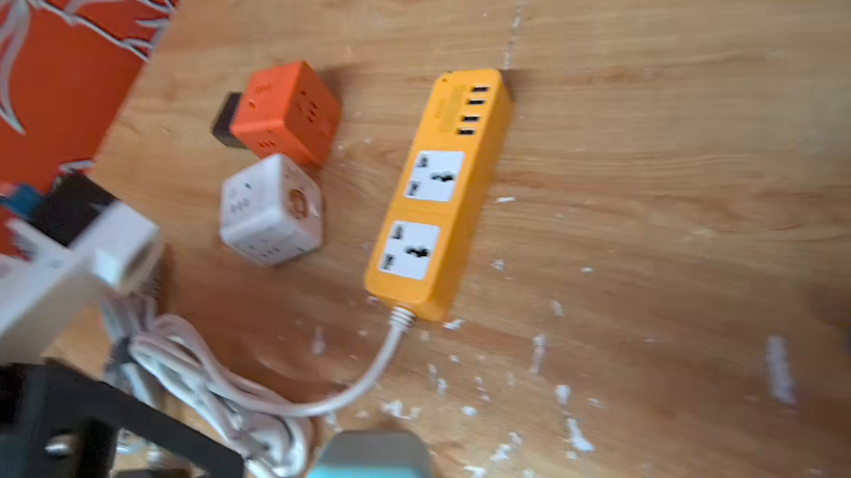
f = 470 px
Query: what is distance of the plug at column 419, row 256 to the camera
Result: It's roughly 287 mm from the lens.
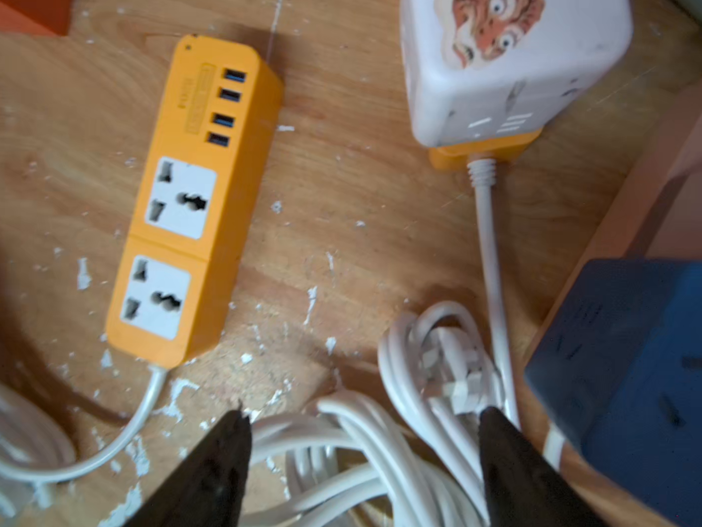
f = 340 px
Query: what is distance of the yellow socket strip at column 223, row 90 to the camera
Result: It's roughly 172 mm from the lens.
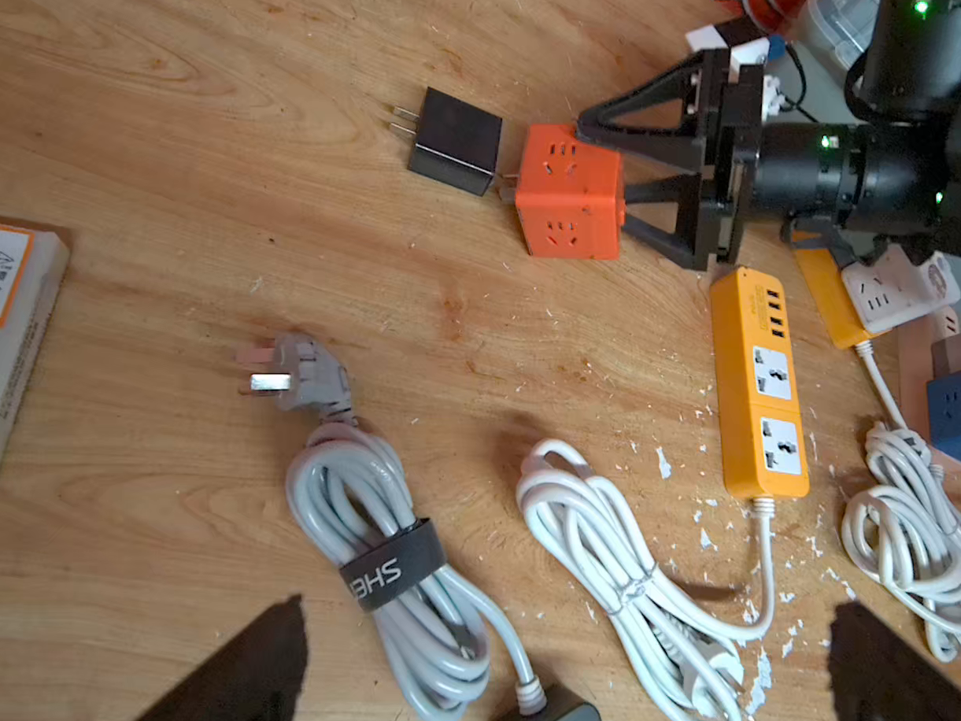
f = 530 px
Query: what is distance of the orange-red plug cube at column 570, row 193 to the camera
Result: It's roughly 314 mm from the lens.
